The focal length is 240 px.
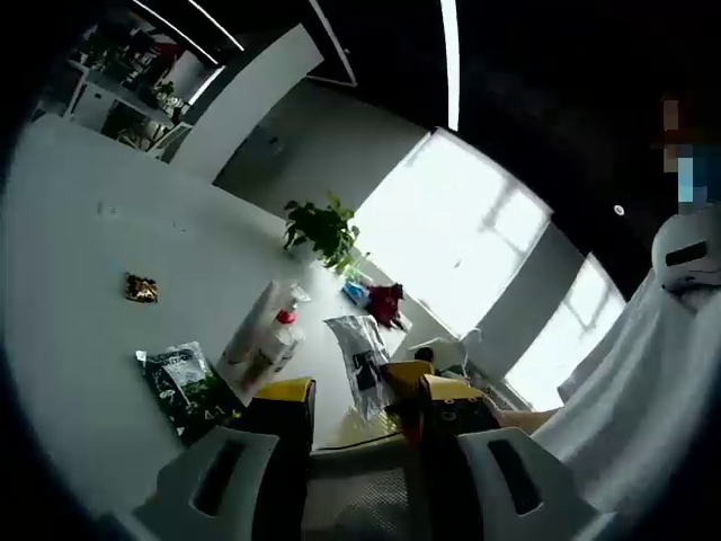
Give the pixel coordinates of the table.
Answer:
(79, 283)

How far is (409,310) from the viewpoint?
7.824 ft

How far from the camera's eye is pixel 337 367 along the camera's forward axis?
56.0 centimetres

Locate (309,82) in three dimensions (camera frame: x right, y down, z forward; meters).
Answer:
(-0.937, -3.133, 3.006)

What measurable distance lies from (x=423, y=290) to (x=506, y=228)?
1.165 m

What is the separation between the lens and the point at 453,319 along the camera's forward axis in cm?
232.9

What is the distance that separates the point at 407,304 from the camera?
239.6 cm

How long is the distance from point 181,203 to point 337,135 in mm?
2679

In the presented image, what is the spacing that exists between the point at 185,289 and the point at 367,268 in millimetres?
2192

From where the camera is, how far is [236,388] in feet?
0.941

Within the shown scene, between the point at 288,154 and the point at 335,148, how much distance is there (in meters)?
0.673

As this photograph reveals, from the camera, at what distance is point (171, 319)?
28.3 centimetres

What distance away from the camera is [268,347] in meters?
0.288

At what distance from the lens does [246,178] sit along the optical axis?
9.813ft

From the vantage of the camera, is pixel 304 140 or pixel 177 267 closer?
pixel 177 267

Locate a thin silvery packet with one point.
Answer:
(363, 358)

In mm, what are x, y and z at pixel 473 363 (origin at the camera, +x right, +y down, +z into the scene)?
(1120, 963, 2149)

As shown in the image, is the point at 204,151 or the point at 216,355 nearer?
the point at 216,355

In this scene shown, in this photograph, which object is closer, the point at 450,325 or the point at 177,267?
the point at 177,267
